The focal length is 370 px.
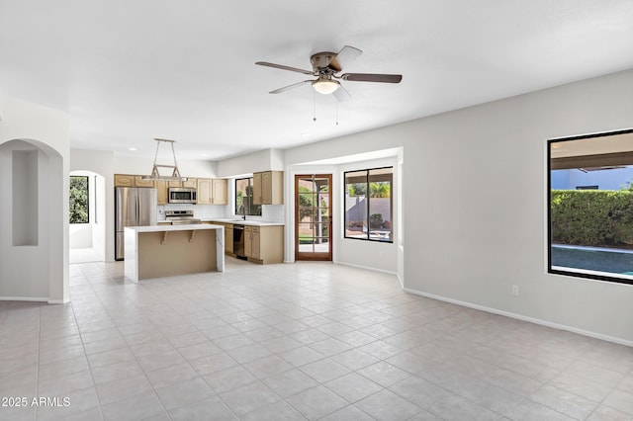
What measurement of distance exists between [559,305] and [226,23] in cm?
413

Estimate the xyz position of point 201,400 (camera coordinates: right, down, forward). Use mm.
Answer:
(-769, 1270, 2500)

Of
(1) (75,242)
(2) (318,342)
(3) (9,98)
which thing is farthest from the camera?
(1) (75,242)

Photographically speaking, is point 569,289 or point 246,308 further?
point 246,308

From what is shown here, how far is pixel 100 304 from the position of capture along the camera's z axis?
16.0 ft

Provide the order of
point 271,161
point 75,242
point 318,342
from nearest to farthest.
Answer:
point 318,342
point 271,161
point 75,242

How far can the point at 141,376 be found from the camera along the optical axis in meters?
2.85

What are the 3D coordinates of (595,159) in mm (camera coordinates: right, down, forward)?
(2867, -523, 3844)

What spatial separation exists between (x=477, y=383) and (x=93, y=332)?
362 cm

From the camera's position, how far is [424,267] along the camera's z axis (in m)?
5.32

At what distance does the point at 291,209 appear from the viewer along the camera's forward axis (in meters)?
8.41

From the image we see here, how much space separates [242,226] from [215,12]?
678 cm

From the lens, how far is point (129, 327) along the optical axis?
3.97 meters

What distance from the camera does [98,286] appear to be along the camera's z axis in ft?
19.7

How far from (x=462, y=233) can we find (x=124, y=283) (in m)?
5.37

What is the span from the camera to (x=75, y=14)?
2441 mm

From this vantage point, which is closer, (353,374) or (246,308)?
(353,374)

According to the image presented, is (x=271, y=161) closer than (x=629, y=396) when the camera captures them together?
No

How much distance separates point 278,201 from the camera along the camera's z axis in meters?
8.38

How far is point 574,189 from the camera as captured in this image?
4016 mm

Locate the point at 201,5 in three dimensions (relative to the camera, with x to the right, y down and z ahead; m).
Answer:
(-0.72, -1.28, 2.33)

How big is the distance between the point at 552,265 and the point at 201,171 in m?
8.73

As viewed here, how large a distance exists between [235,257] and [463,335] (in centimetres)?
655
